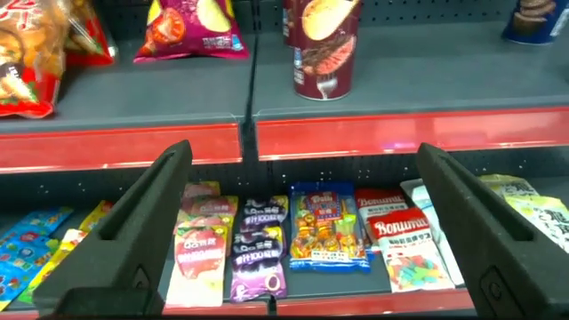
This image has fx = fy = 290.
In terms of the image's left and right, which way does the red snack bag seen at <192, 28> go to reach the maroon can seen at <324, 36>? Return JSON.
Answer:
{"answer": "right"}
In the camera view, which way is the red-topped packet seen at <418, 272> from the maroon can seen at <324, 36>: left or right? Return JSON.
Answer:
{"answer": "right"}
From this view, does the red-topped packet seen at <418, 272> appear narrower than 4.6cm? Return JSON.
Answer:
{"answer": false}
In camera depth, does carrying the maroon can seen at <324, 36> to the red snack bag seen at <192, 28> take it farther from the lens or closer to the lens? Return JSON.
Answer:
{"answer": "farther"}
If the robot picked up the red-topped packet seen at <418, 272> and set it down at the maroon can seen at <324, 36>, would the object move farther from the camera or closer to the camera? Return JSON.
Answer:
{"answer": "closer"}
